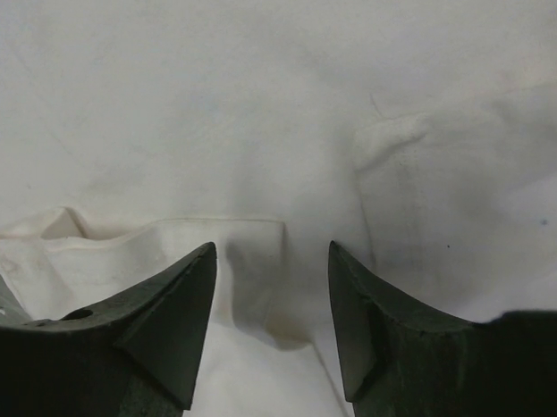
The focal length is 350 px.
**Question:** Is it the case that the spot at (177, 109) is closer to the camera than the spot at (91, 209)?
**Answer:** yes

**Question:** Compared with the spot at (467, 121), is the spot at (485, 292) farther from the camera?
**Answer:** yes

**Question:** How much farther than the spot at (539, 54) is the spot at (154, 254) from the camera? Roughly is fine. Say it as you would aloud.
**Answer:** seventy-seven millimetres

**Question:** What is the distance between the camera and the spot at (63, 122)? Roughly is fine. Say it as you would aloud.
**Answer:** one hundred sixty-one millimetres

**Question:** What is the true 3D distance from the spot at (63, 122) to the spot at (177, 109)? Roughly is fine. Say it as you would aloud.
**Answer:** sixty-three millimetres

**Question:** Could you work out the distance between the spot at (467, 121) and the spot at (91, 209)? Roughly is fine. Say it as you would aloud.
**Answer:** one hundred seventy-four millimetres

